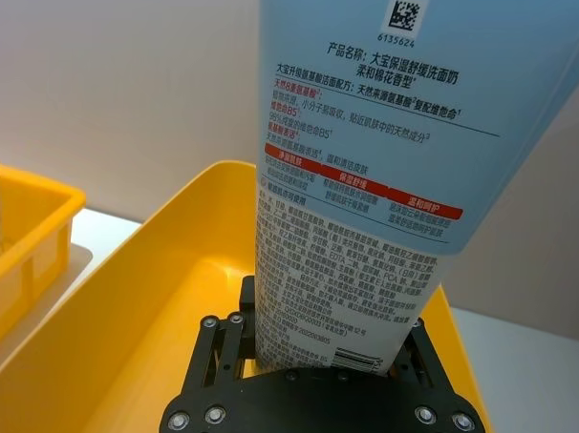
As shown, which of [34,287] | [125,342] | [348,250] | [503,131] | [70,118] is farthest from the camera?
[70,118]

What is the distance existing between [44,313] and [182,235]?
0.390 feet

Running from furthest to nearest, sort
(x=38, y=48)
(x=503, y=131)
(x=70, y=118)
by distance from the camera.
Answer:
(x=70, y=118), (x=38, y=48), (x=503, y=131)

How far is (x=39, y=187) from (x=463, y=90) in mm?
325

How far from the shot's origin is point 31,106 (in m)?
0.363

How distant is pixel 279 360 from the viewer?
0.435ft

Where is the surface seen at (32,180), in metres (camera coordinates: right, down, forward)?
(-0.209, -0.029, 0.300)

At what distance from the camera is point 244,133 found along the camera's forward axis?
376mm

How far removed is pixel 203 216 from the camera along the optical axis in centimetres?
34.4

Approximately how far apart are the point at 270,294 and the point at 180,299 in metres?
0.235

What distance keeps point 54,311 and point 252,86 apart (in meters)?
0.264

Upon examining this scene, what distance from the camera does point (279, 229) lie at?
0.112 meters

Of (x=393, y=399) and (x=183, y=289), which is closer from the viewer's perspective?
(x=393, y=399)

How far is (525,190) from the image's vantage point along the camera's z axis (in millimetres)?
399

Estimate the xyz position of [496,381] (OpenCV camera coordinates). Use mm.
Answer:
(223, 178, 403)

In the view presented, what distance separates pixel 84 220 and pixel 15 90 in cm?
14.0

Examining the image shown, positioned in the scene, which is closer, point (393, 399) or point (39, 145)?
point (393, 399)

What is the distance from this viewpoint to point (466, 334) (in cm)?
44.8

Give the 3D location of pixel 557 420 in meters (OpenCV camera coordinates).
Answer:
(0.277, 0.211, 0.387)

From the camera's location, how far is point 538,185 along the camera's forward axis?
0.396 m

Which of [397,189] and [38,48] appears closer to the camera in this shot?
[397,189]

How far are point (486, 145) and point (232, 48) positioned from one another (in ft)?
1.000

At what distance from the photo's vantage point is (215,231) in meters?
0.373
